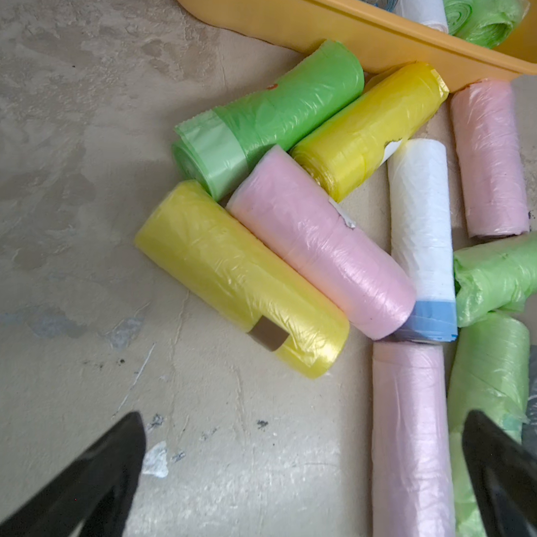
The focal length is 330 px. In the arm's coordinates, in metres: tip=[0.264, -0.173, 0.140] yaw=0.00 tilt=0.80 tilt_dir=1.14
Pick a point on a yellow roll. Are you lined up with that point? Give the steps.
Yellow roll: pixel (238, 280)
Going straight down, the gripper lands at: (229, 372)
Offset right in the image ≈ -0.005 m, after correcting for the viewing angle (in raw pixels, the point is right of the landing spot)
Offset up in the image ≈ 0.049 m
Image right, in the arm's axes = (cos(yaw), sin(yaw)) = (cos(0.00), sin(0.00)) = (1.000, 0.000)
Image up, in the arm's axes = (-sin(yaw), cos(yaw)) = (0.000, 1.000)
Move = offset right * image right + offset up * image up = -0.005 * (1.000, 0.000) + 0.049 * (0.000, 1.000) = (-0.005, 0.049) m
New position = tip + move = (0.264, -0.173) + (-0.005, 0.049) = (0.259, -0.124) m
Length of the move = sqrt((-0.005)^2 + 0.049^2) = 0.049 m
Lined up (within 0.02 m)? 0.049 >= 0.02, so no
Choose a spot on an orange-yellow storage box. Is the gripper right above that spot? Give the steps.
Orange-yellow storage box: pixel (359, 33)
Going straight down, the gripper lands at: (229, 372)
Offset right in the image ≈ 0.071 m
Offset up in the image ≈ 0.213 m
Image right, in the arm's axes = (cos(yaw), sin(yaw)) = (cos(0.00), sin(0.00)) = (1.000, 0.000)
Image up, in the arm's axes = (-sin(yaw), cos(yaw)) = (0.000, 1.000)
Move = offset right * image right + offset up * image up = 0.071 * (1.000, 0.000) + 0.213 * (0.000, 1.000) = (0.071, 0.213) m
New position = tip + move = (0.264, -0.173) + (0.071, 0.213) = (0.335, 0.040) m
Length of the move = sqrt(0.071^2 + 0.213^2) = 0.225 m
Lined up (within 0.02 m)? 0.225 >= 0.02, so no
